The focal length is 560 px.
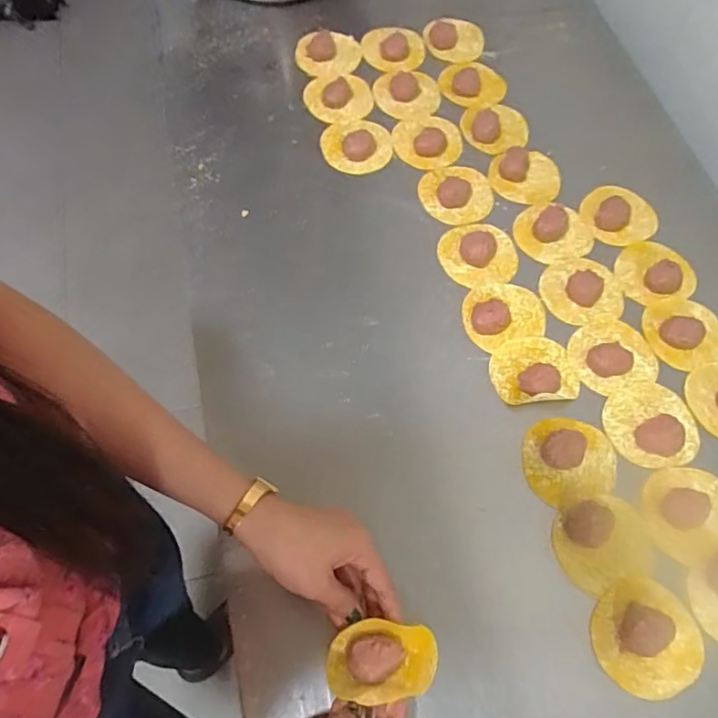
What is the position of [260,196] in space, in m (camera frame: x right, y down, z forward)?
(-0.110, -0.182, 0.638)

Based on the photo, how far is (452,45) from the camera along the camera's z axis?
72.7 centimetres

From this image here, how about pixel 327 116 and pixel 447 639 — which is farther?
pixel 327 116

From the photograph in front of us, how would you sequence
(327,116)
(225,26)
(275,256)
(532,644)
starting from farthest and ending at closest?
(225,26) > (327,116) > (275,256) > (532,644)

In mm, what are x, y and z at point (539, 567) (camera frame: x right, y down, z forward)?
(149, 172, 451)

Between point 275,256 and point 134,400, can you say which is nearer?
point 134,400

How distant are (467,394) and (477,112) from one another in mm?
374

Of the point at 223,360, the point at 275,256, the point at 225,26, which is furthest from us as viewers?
the point at 225,26

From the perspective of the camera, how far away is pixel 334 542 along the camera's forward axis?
1.265 feet

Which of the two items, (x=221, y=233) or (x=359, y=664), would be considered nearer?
(x=359, y=664)

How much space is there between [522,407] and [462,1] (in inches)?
26.93

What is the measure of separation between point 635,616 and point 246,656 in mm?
301

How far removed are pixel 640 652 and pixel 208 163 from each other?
0.631 metres

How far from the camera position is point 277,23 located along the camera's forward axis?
2.522 feet

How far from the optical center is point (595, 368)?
531mm

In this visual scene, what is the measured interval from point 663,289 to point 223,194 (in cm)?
48.3

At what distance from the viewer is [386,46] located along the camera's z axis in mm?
732

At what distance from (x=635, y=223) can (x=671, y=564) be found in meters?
0.357

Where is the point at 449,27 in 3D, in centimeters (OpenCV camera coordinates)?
(11.6, -42.4, 73.2)

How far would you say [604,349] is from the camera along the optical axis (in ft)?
1.753

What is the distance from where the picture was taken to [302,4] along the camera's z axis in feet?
2.524

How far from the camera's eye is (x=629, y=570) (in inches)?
17.57

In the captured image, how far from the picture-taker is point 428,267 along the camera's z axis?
589 millimetres
